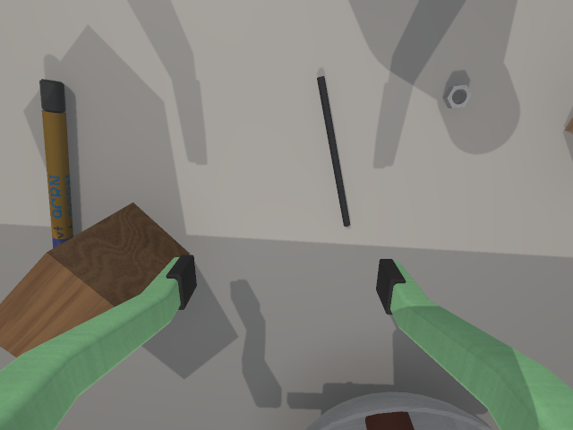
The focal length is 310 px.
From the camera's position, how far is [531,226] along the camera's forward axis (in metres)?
0.169

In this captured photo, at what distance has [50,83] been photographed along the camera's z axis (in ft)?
0.476

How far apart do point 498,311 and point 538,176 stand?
3.22 inches

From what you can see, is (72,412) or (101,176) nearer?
(101,176)

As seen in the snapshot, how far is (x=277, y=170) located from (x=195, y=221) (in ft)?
0.178

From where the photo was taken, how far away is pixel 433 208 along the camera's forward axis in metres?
0.168

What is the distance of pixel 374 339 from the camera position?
0.196 meters

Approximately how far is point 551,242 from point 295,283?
0.143 m

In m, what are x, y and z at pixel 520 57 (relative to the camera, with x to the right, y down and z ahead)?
(0.107, -0.072, 0.144)

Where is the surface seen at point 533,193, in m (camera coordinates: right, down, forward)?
(0.129, -0.011, 0.164)

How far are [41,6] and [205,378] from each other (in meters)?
0.223

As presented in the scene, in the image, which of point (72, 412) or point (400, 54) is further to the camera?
point (72, 412)

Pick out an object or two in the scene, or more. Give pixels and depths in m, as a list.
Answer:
- pen (56, 159): 0.157 m
- nut (464, 97): 0.147 m
- block (85, 278): 0.118 m

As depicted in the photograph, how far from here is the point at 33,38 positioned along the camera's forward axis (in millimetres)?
147

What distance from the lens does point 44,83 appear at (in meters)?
0.145

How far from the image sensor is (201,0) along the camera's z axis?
0.140 m

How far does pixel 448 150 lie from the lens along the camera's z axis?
15.8 centimetres

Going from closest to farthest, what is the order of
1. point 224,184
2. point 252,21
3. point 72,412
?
1. point 252,21
2. point 224,184
3. point 72,412
